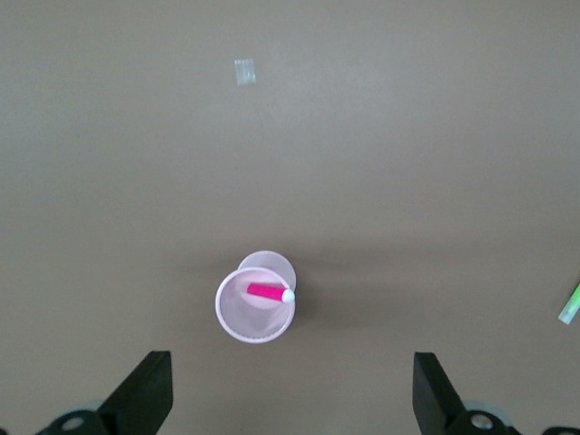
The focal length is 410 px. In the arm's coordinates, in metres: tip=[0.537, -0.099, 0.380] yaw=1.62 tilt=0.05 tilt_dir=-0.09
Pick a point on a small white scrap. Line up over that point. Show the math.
Small white scrap: pixel (245, 72)
Spot straight below the gripper: (314, 210)
Offset right in the picture ≈ -0.085 m
Offset up in the picture ≈ 0.180 m
Picture right, in the arm's axes = (cos(yaw), sin(yaw)) = (cos(1.62), sin(1.62)) = (-0.049, 0.999)
Picture up, in the arm's axes = (-sin(yaw), cos(yaw)) = (-0.999, -0.049)
Move = offset right × picture right + offset up × picture up = -0.085 × (-0.049, 0.999) + 0.180 × (-0.999, -0.049) = (-0.176, -0.094) m
Target = tip + move = (0.537, -0.099) + (-0.176, -0.094) = (0.361, -0.193) m
Length of the move = √((-0.176)² + (-0.094)²) = 0.200 m
Lined up to begin with (within 0.02 m)? 0.200 ≥ 0.02, so no
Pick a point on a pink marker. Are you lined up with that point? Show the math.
Pink marker: pixel (276, 293)
Spot straight below the gripper: (314, 210)
Offset right in the picture ≈ -0.042 m
Offset up in the picture ≈ -0.075 m
Picture right, in the arm's axes = (cos(yaw), sin(yaw)) = (cos(1.62), sin(1.62)) = (-0.049, 0.999)
Picture up, in the arm's axes = (-sin(yaw), cos(yaw)) = (-0.999, -0.049)
Move = offset right × picture right + offset up × picture up = -0.042 × (-0.049, 0.999) + (-0.075) × (-0.999, -0.049) = (0.077, -0.038) m
Target = tip + move = (0.537, -0.099) + (0.077, -0.038) = (0.614, -0.137) m
Length of the move = √(0.077² + (-0.038)²) = 0.086 m
Lined up (within 0.02 m)? 0.086 ≥ 0.02, so no
